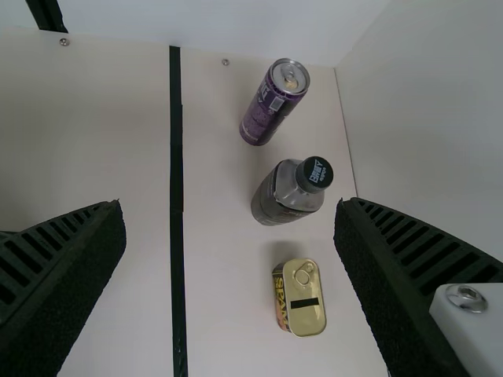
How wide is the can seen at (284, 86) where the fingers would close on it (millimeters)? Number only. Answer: 51
